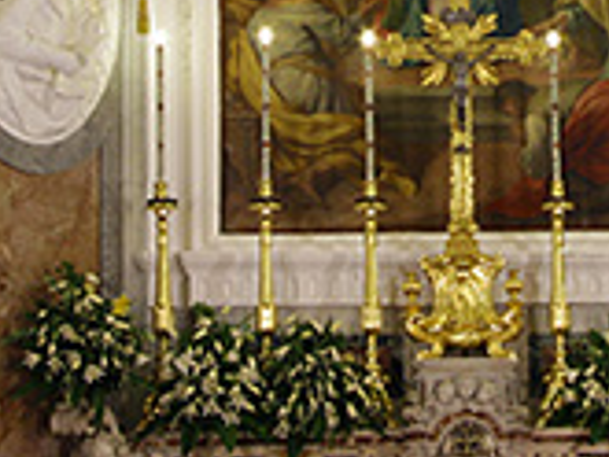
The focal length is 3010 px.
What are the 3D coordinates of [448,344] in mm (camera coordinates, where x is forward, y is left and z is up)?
(16271, -778, -628)

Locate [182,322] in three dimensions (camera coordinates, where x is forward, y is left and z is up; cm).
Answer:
(1665, 67, -52)

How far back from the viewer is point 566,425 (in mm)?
16015

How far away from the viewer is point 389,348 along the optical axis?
655 inches

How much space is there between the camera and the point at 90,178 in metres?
16.7

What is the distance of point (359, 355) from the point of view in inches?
650

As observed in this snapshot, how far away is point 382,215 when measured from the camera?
16.9m

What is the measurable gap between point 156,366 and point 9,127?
152 centimetres

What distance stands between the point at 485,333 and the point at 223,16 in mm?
2415

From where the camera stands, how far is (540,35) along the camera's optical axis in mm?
16889

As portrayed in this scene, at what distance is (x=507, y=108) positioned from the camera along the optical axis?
1696cm

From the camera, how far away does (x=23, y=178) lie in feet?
53.7

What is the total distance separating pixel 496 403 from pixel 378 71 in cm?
210

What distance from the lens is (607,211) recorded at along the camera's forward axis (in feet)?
55.3

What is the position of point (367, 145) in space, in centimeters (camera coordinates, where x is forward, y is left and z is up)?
(1676, -35, 46)

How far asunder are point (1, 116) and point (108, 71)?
82 cm
